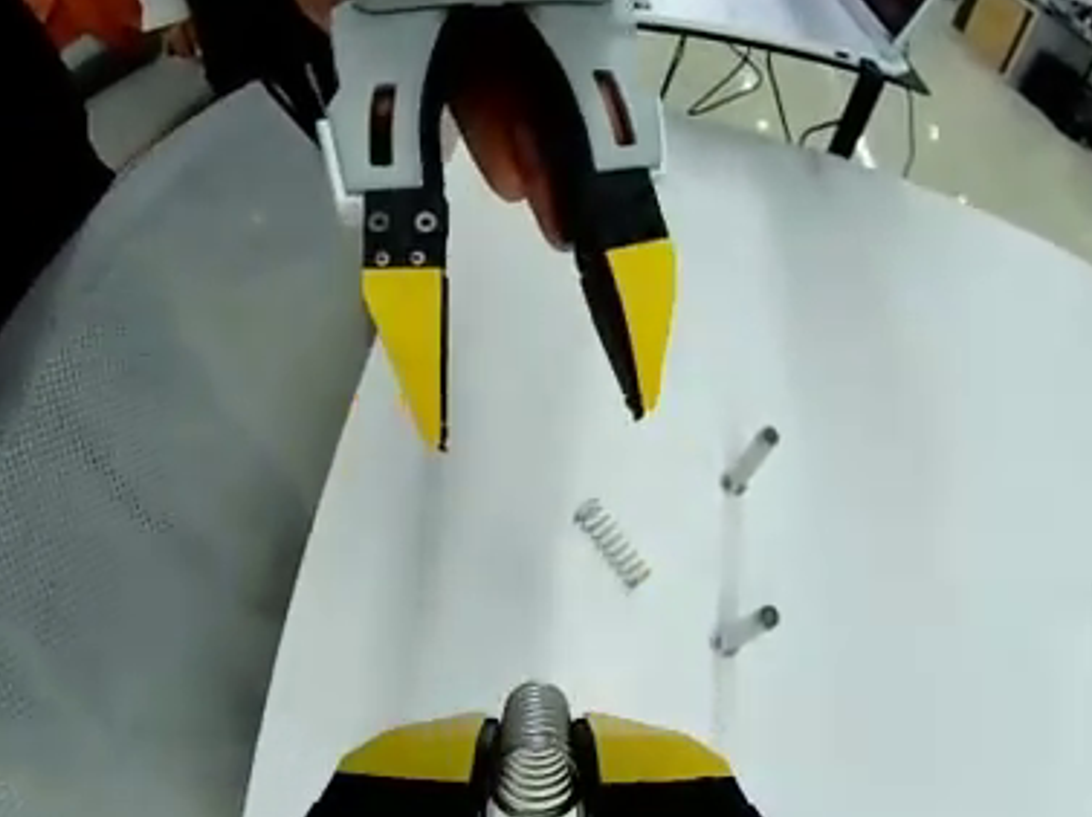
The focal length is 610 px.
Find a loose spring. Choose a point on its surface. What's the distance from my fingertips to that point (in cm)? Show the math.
Where the fingertips would meet: at (541, 734), depth ≈ 12.5 cm
Loose spring: at (612, 543), depth ≈ 32.2 cm
Ahead = object depth - fingertip depth = 32.2 - 12.5 = 19.7 cm
Right of the fingertips ≈ 4.4 cm
Down from the fingertips ≈ -1.4 cm
Straight-line distance = √(ahead² + right² + down²) = √(19.7² + 4.4² + (-1.4)²) = 20.2 cm
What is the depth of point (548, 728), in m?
0.112
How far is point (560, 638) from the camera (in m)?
0.298
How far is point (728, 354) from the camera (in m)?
0.391
